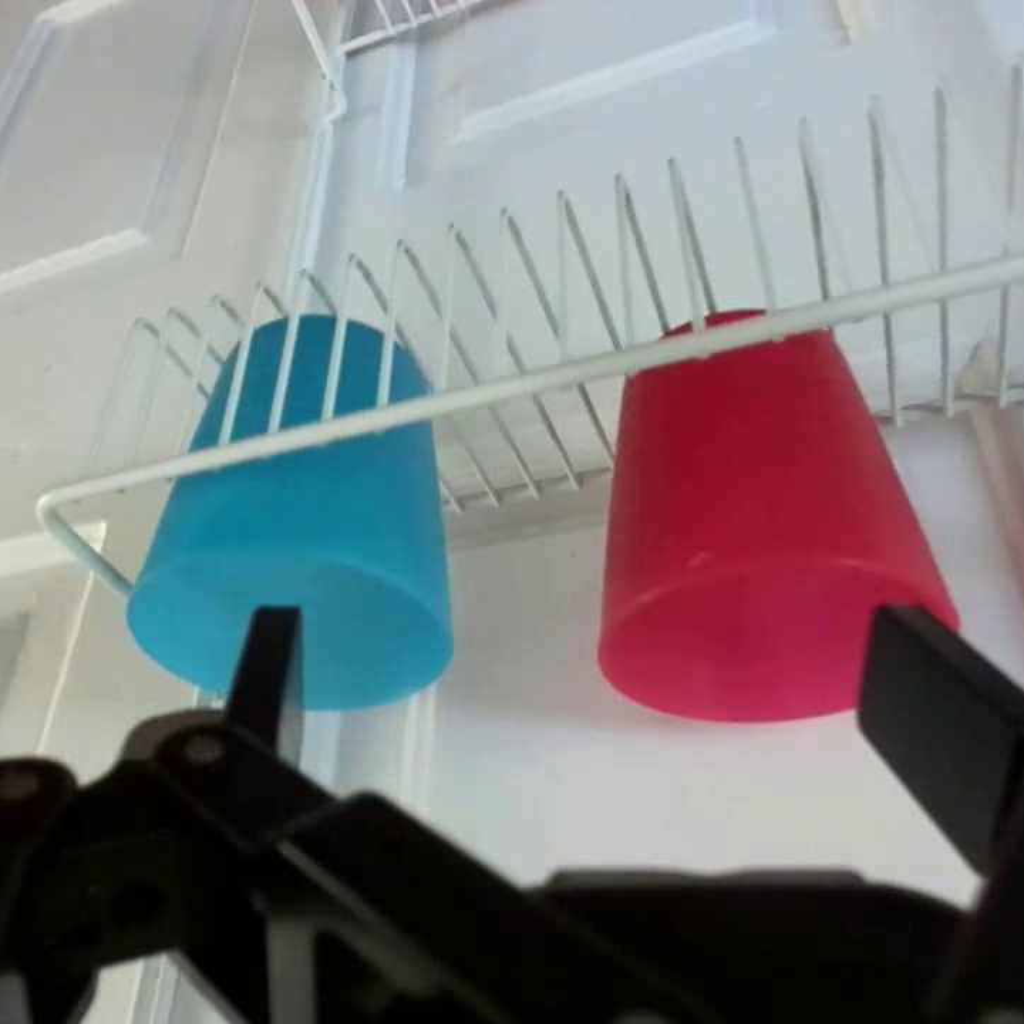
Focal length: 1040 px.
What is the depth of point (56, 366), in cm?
53.1
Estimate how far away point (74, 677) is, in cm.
39.6
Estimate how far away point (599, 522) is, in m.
0.335
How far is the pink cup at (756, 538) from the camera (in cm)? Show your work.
Physical span ≈ 6.9 cm
Edges: (604, 573), (910, 503)
Span in pixels = √((910 - 604)² + (573 - 503)²) = 314 px
Depth = focal length × physical span / span in pixels = 1040 × 6.9 / 314 = 22.9 cm
